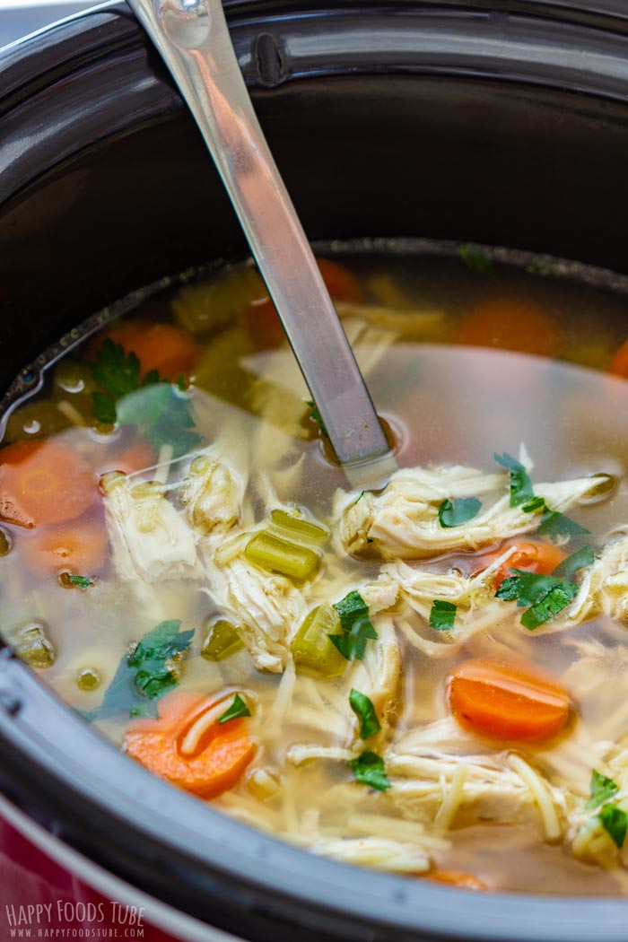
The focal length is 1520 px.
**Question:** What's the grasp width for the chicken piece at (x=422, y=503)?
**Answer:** 0.023 meters

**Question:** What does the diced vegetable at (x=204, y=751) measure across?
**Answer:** 0.030 meters

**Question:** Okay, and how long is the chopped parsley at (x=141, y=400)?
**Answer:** 0.039 meters

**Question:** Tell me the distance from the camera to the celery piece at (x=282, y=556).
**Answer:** 0.408 meters

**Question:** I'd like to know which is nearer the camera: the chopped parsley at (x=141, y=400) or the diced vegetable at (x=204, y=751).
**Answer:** The diced vegetable

